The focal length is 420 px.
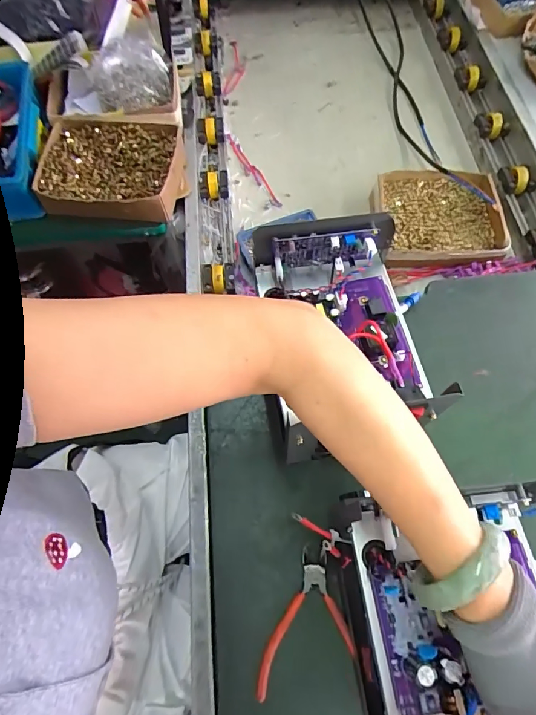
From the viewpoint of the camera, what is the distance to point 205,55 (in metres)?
1.006

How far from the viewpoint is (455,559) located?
25.2 centimetres

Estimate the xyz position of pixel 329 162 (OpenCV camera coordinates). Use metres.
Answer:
(0.134, -0.424, 0.904)

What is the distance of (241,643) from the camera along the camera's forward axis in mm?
438

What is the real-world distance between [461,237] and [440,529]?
0.616m

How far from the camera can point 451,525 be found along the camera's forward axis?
251 millimetres

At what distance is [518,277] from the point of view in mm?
633

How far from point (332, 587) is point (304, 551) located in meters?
0.048

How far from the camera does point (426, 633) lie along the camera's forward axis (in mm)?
321

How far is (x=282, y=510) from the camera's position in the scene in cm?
49.3

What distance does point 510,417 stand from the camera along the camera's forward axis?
533 mm

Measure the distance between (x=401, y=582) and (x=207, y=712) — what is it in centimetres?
25.8

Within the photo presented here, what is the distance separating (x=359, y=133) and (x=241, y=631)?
91.9 cm

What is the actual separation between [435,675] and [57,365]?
32.2 centimetres

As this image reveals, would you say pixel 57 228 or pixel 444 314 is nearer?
pixel 444 314

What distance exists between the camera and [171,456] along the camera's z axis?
0.643 m

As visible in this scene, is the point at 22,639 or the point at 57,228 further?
the point at 57,228

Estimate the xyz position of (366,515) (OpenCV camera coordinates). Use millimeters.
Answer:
(87, 140, 368)

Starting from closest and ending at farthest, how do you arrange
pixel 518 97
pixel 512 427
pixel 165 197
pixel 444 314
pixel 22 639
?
pixel 22 639
pixel 512 427
pixel 444 314
pixel 165 197
pixel 518 97

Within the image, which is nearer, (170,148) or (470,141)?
(170,148)

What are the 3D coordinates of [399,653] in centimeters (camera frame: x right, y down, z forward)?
(10.0, 22.6, 31.7)

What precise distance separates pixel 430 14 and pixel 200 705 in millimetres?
1418

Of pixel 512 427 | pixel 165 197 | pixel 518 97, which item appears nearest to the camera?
pixel 512 427
